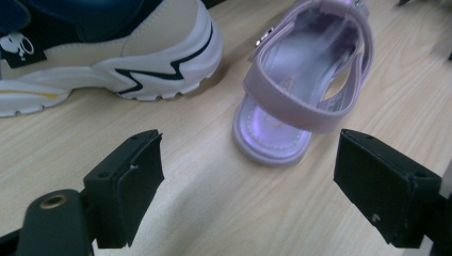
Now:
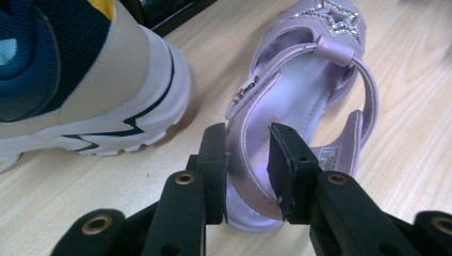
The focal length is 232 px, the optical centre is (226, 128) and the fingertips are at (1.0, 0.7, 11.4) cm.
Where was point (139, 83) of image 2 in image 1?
[188, 30]
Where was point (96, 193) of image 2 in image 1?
[135, 130]
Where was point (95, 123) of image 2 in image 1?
[148, 60]
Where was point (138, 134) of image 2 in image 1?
[177, 81]
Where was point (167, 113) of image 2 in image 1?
[204, 64]
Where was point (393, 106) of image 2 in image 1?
[391, 84]
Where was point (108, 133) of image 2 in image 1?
[154, 74]
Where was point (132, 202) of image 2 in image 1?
[167, 139]
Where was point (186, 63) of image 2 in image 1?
[219, 31]
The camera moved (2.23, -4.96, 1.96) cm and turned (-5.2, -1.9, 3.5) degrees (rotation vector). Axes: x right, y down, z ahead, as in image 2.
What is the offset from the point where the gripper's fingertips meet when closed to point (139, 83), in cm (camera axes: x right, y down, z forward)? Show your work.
Same point in image 1: (188, 30)
Lens distortion: small
With the camera's turn undone = (188, 30) rotated by (5.2, 1.9, -3.5) degrees = (188, 7)
Disparity in y = 7 − 83 = -76 px
Pixels from centre = 7 − 128 = -121 px
Depth = (focal length × move down − pixels from centre × move ahead) ÷ disparity = (232 × (-4.96) − (-121) × 1.96) ÷ (-76) = (-1150.72 − (-237.16)) ÷ (-76) = -913.56 ÷ (-76) = 12.0 cm
Right of the camera = (x − centre x) × depth ÷ focal length = (139 − 226) × 12.0 ÷ 232 = -4.5 cm
Down from the camera = (y − centre y) × depth ÷ focal length = (83 − 128) × 12.0 ÷ 232 = -2.3 cm
From the fingertips = (right, down, depth) − fingertips = (-4.5, -2.3, 12.0) − (1.0, 0.7, 11.4) = (-5.5, -3.0, 0.6) cm
Would closing now pinch that exact spot? no
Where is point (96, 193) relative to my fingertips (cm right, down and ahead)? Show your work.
Same point in image 1: (135, 130)
Lens distortion: small
With the camera's turn undone = (135, 130) rotated by (5.2, 1.9, -3.5) degrees = (143, 114)
Disparity in y = 114 − 193 = -79 px
Pixels from centre = 114 − 128 = -14 px
Depth = (focal length × move down − pixels from centre × move ahead) ÷ disparity = (232 × (-4.96) − (-14) × 1.96) ÷ (-79) = (-1150.72 − (-27.44)) ÷ (-79) = -1123.28 ÷ (-79) = 14.2 cm
Right of the camera = (x − centre x) × depth ÷ focal length = (96 − 226) × 14.2 ÷ 232 = -8.0 cm
Down from the camera = (y − centre y) × depth ÷ focal length = (193 − 128) × 14.2 ÷ 232 = 4.0 cm
From the fingertips = (right, down, depth) − fingertips = (-8.0, 4.0, 14.2) − (1.0, 0.7, 11.4) = (-9.0, 3.3, 2.8) cm
Would closing now pinch that exact spot? no
